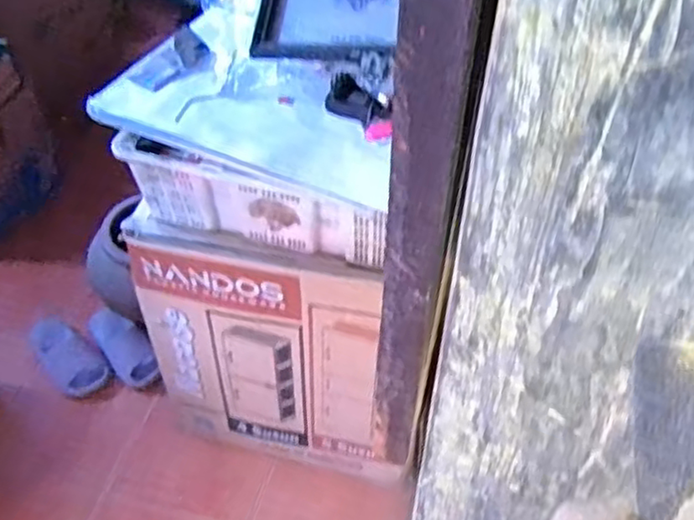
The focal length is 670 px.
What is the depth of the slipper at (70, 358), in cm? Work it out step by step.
Edge pixels: (33, 324), (98, 390)
Actual size parallel to the image plane ≈ 20.4 cm
Size in pixels = √((98 - 33)² + (390 - 324)²) = 93 px
Distance from the camera = focal length · actual size / size in pixels = 670 · 20.4 / 93 = 147.0 cm
